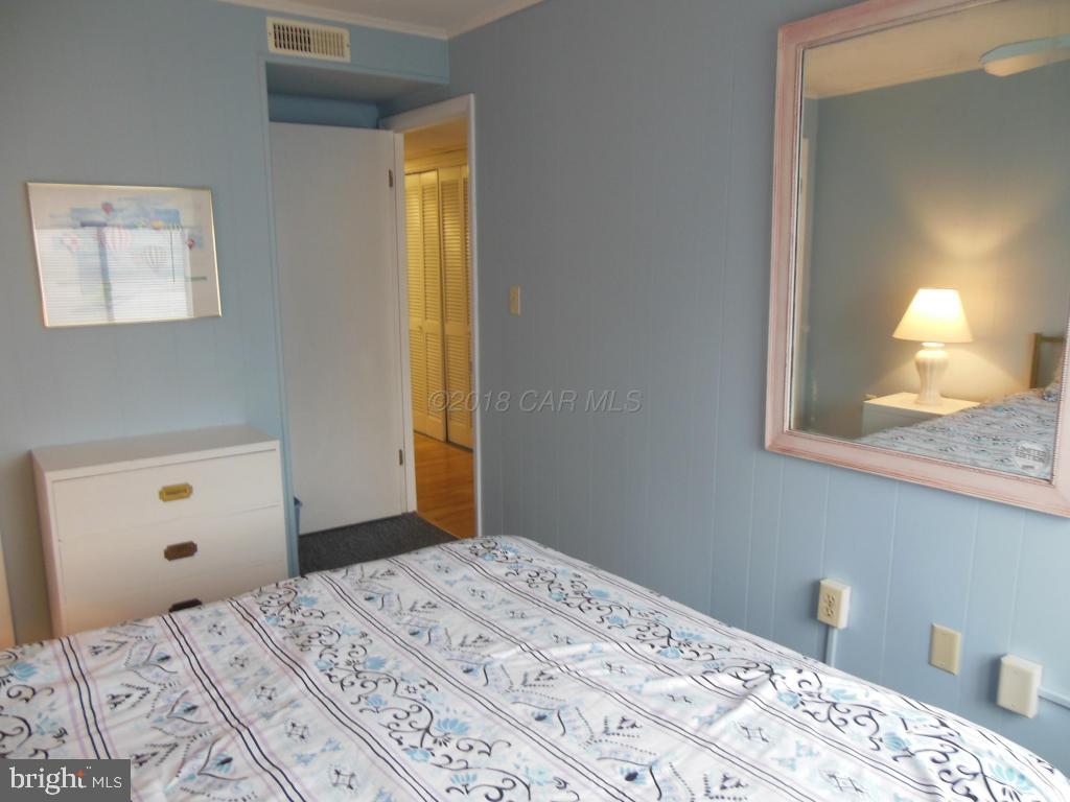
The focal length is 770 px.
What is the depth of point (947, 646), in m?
1.953
